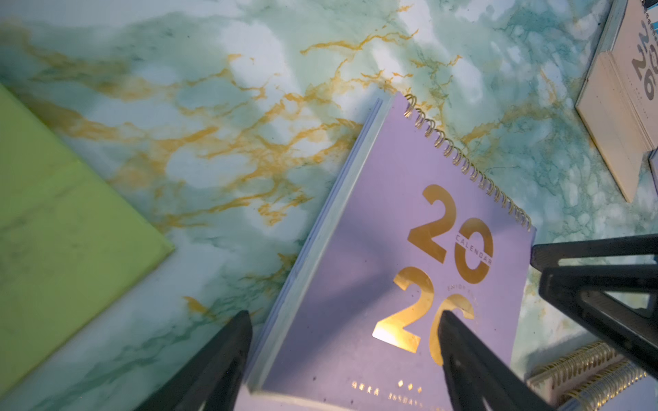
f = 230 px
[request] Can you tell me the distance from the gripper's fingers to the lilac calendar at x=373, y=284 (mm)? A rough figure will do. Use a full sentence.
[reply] Measured at the fingertips, my distance to the lilac calendar is 24 millimetres.
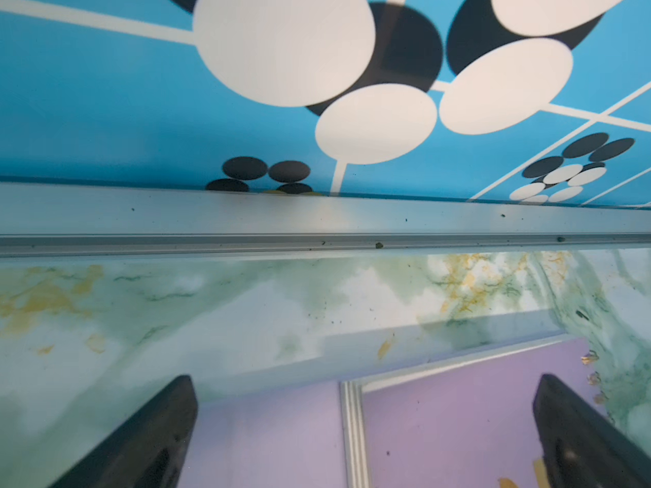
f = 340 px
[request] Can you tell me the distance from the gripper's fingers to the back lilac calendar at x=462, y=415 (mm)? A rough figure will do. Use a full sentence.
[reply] Measured at the fingertips, my distance to the back lilac calendar at x=462, y=415 is 90 millimetres.
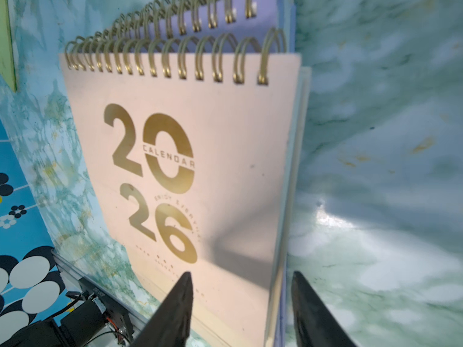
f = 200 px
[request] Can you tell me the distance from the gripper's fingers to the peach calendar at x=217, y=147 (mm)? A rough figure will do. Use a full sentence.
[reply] Measured at the fingertips, my distance to the peach calendar at x=217, y=147 is 61 millimetres.
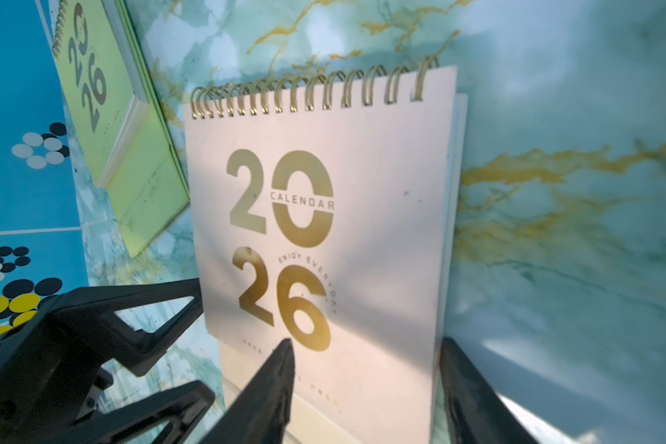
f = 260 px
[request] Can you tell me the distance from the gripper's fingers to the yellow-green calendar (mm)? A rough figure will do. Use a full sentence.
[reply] Measured at the fingertips, my distance to the yellow-green calendar is 286 millimetres.
